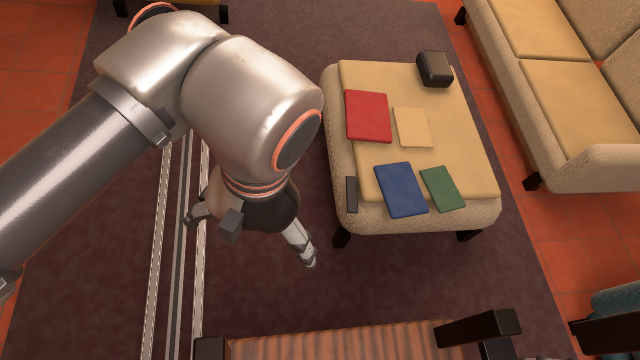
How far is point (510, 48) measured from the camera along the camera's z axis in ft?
8.206

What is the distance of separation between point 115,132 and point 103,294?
5.644ft

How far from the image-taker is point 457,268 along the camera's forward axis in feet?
6.493

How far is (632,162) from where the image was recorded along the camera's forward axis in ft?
6.207

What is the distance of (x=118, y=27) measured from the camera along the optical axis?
240.7 centimetres

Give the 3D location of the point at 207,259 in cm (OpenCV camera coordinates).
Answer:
(-54.5, 38.5, 178.1)

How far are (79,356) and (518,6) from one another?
11.109 feet

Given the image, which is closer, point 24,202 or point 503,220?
point 24,202

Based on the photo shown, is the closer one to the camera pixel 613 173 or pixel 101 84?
pixel 101 84

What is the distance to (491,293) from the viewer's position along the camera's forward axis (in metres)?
1.942

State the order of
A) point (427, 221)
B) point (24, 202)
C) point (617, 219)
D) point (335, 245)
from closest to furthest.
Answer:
point (24, 202), point (427, 221), point (335, 245), point (617, 219)

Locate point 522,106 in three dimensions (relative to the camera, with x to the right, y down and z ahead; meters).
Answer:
(1.286, -0.467, 2.334)

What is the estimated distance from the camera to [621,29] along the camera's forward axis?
2378 mm

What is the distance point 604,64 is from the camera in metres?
2.483

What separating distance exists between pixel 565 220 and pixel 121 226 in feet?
8.331

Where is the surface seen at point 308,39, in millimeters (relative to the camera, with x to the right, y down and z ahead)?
(-83, -1015, 2656)

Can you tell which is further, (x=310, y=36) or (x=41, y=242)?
(x=310, y=36)

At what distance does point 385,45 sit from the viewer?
2.766 m

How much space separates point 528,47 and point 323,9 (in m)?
1.492

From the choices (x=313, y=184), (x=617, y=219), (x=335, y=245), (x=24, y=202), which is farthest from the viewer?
(x=617, y=219)

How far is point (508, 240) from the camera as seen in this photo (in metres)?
2.118

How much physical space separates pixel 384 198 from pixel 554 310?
1217 millimetres

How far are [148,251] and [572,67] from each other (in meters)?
2.825
